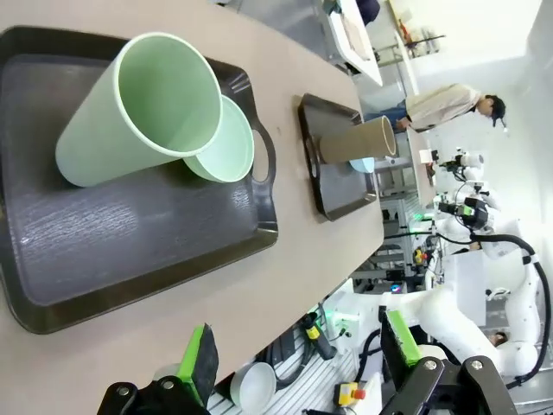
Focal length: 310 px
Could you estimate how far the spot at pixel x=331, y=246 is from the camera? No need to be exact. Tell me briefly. 71 centimetres or so.
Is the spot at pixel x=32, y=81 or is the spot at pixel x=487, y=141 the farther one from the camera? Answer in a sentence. That would be the spot at pixel x=487, y=141.
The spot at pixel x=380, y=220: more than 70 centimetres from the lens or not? yep
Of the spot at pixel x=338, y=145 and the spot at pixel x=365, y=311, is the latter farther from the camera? yep
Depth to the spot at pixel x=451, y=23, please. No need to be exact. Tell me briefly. 356 centimetres from the camera.
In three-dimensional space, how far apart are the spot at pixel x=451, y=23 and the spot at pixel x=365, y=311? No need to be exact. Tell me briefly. Close to 468 centimetres.
